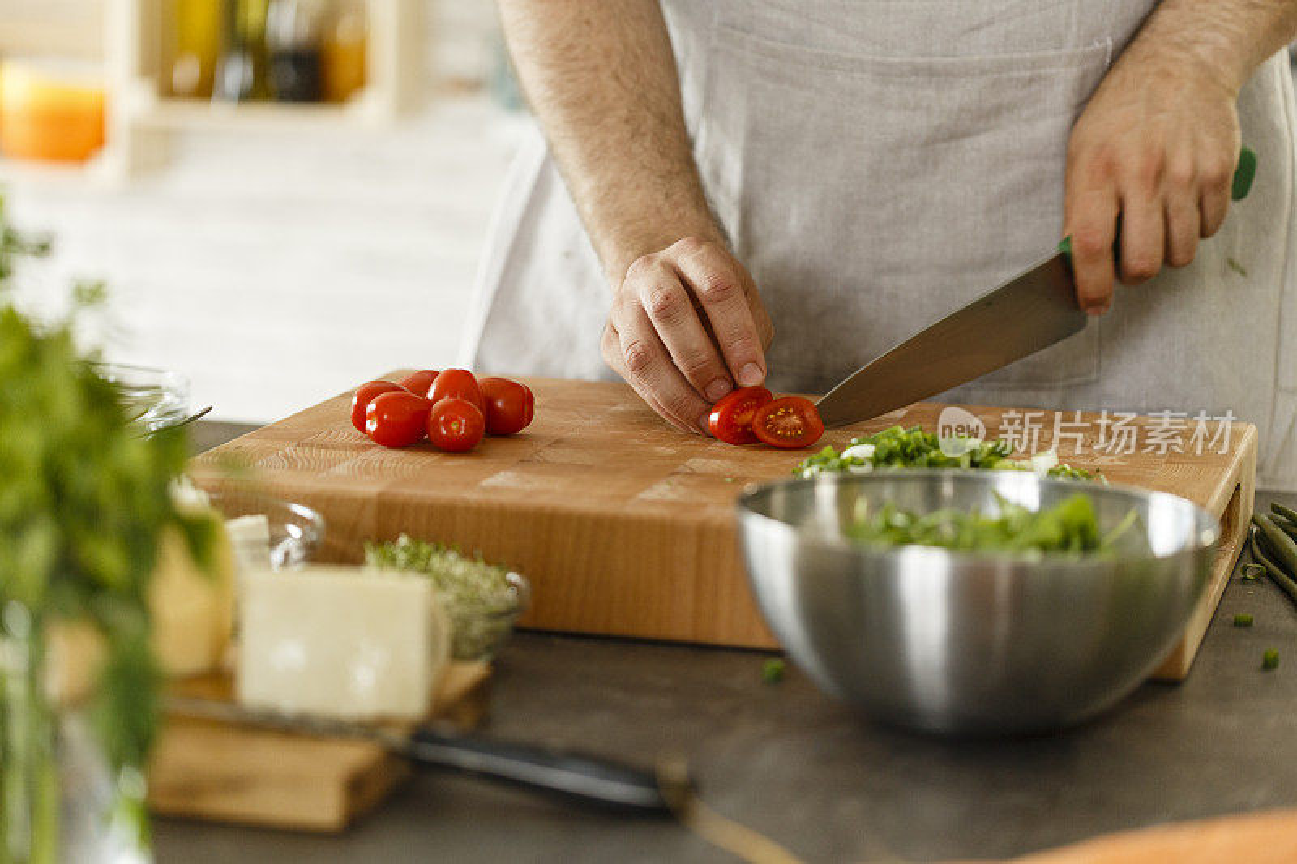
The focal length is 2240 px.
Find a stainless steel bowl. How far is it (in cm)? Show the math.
Pixel: (973, 600)
Opposite edges: (753, 587), (1187, 613)
Apparent size = sqrt((1187 - 753)**2 + (613 - 587)**2) = 435 px
Physical size ~ 16.7 cm
Distance from the camera = focal length * physical size / apparent size = 2240 * 16.7 / 435 = 86.0 cm
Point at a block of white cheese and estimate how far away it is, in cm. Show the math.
Pixel: (341, 642)
Opposite edges: (240, 636), (448, 650)
Apparent size = sqrt((448 - 240)**2 + (650 - 636)**2) = 208 px
Physical size ~ 7.9 cm
Distance from the camera = focal length * physical size / apparent size = 2240 * 7.9 / 208 = 85.1 cm
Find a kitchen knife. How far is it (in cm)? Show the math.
Pixel: (470, 756)
Opposite edges: (164, 702), (684, 790)
Apparent size = sqrt((684 - 164)**2 + (790 - 702)**2) = 527 px
Physical size ~ 19.1 cm
Distance from the camera = focal length * physical size / apparent size = 2240 * 19.1 / 527 = 81.2 cm
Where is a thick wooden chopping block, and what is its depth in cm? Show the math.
Pixel: (647, 501)
Opposite edges: (209, 485), (1247, 501)
Apparent size = sqrt((1247 - 209)**2 + (501 - 485)**2) = 1038 px
Physical size ~ 52.2 cm
Distance from the camera = focal length * physical size / apparent size = 2240 * 52.2 / 1038 = 112.6 cm
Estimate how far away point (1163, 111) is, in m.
1.451
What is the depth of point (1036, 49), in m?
1.516
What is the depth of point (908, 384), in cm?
139.2
